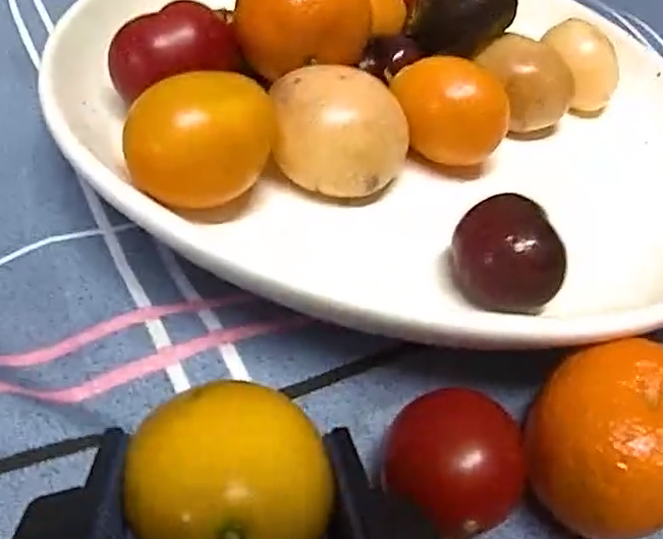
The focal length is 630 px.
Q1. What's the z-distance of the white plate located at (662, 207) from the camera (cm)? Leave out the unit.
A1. 20.4

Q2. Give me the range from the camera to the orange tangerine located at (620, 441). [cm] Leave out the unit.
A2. 10.9

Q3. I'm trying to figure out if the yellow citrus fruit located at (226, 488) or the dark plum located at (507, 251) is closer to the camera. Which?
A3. yellow citrus fruit

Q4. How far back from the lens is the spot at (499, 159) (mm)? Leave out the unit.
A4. 214

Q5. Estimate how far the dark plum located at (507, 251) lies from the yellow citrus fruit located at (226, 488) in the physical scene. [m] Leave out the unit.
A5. 0.090

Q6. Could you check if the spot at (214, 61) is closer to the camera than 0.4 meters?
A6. Yes

